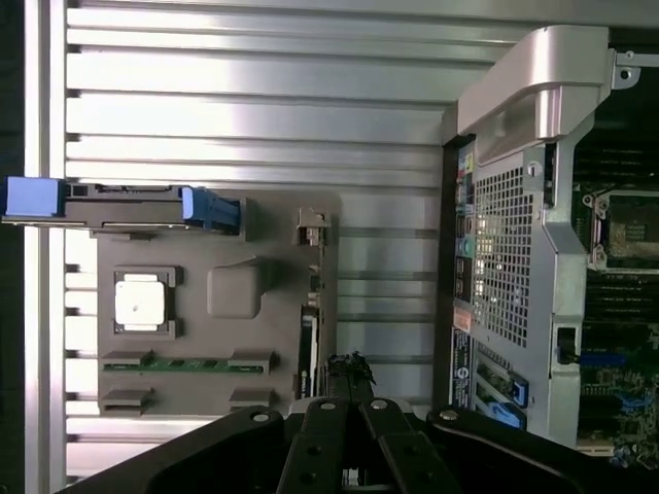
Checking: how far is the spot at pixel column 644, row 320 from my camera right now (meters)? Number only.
0.368
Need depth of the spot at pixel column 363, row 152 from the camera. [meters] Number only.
0.374
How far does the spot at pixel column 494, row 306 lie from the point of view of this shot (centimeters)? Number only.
28.5
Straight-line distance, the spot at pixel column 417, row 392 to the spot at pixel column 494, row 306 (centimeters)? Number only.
13.9
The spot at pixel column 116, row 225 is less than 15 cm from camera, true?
no
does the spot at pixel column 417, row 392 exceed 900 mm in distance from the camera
no
